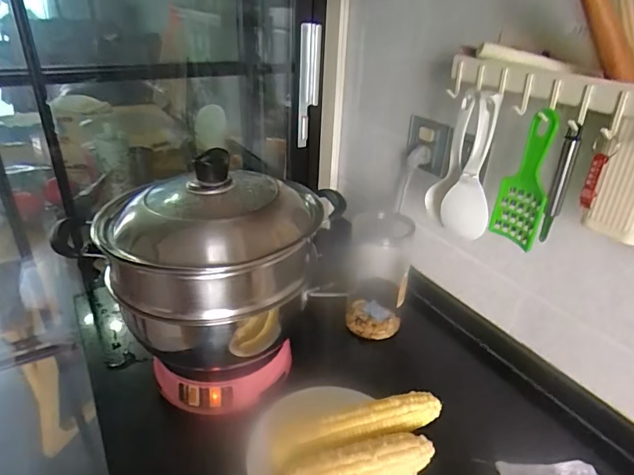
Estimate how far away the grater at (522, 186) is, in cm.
52.8
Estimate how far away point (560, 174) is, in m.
0.491
